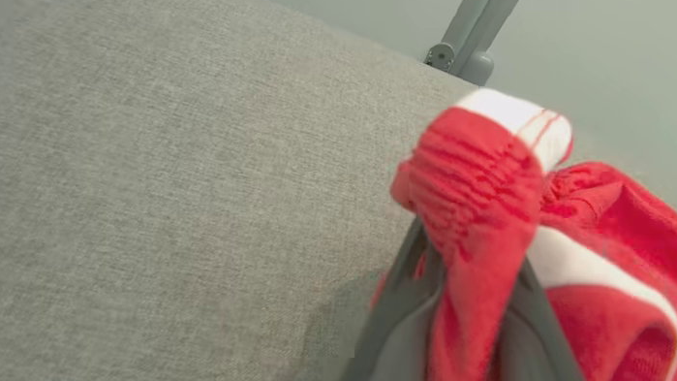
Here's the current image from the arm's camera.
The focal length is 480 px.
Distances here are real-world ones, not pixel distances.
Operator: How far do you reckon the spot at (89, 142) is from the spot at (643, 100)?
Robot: 29.9 in
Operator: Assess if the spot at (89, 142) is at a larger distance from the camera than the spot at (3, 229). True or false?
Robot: True
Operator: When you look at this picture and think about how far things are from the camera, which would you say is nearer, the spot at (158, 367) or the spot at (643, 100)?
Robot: The spot at (158, 367)
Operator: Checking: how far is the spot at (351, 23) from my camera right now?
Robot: 25.4 in
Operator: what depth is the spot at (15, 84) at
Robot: 8.3 in
